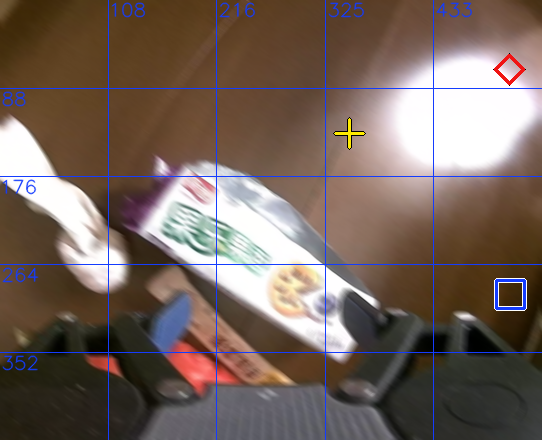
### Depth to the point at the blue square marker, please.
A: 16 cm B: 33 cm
B: 33 cm

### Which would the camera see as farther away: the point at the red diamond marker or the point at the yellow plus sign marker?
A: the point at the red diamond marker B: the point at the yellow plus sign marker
A: the point at the red diamond marker

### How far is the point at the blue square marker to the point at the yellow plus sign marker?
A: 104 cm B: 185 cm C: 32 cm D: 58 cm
C: 32 cm

